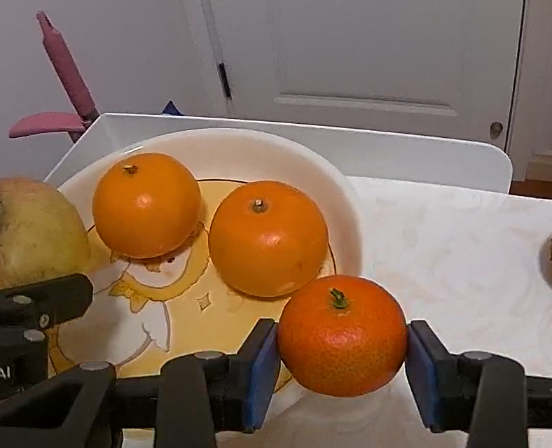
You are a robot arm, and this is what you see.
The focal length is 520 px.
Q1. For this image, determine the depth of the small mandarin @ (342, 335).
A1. about 0.122 m

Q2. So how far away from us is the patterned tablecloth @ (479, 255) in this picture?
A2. about 0.257 m

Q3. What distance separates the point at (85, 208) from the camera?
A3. about 0.296 m

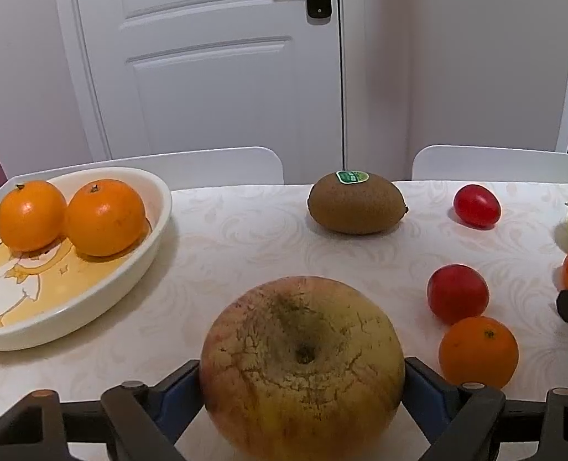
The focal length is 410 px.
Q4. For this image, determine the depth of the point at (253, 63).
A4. about 1.075 m

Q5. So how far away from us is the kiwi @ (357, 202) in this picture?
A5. about 0.253 m

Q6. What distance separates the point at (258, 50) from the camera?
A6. about 1.051 m

